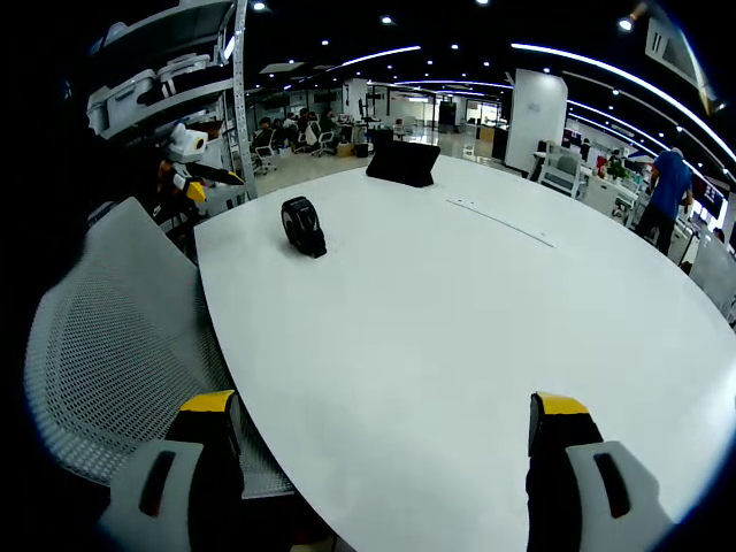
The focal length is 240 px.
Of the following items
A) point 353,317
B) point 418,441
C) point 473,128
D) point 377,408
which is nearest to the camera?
point 418,441

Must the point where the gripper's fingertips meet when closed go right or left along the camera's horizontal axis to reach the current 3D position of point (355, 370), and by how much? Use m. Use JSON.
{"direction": "left", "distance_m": 0.026}

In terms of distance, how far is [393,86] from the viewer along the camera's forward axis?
4.94m

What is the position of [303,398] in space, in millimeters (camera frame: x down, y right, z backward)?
(114, -72, -213)

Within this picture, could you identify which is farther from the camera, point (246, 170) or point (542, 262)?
point (246, 170)

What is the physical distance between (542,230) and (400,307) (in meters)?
0.43

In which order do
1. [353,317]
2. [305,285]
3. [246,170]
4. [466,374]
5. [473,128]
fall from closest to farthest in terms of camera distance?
[466,374], [353,317], [305,285], [246,170], [473,128]

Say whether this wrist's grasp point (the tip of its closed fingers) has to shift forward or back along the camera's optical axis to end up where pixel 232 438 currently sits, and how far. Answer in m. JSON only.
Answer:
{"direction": "back", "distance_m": 0.058}

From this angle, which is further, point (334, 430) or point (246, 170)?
point (246, 170)

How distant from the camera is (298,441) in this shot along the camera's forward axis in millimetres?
179

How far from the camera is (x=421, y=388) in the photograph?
0.22m

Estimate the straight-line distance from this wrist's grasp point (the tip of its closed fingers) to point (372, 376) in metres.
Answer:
0.11

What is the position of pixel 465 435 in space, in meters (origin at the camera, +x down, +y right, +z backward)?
(0.138, 0.080, -0.179)

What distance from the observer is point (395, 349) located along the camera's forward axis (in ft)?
0.85

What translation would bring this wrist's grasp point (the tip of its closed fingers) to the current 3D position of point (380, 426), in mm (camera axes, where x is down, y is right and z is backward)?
(67, -1, -67)

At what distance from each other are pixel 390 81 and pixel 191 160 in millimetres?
7111

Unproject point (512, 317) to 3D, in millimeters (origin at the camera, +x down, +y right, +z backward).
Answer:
(46, 177, -283)

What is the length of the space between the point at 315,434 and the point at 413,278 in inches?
9.53

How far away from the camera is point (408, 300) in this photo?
31.5cm

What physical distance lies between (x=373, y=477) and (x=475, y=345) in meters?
0.18

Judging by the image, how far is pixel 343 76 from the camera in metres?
4.72

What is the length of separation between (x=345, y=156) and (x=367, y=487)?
16.746 feet

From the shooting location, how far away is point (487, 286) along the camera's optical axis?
13.05 inches

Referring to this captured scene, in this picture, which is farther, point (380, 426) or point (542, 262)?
point (542, 262)

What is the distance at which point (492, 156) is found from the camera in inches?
192.86

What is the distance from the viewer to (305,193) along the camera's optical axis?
66.1cm

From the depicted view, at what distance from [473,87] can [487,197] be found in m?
6.61
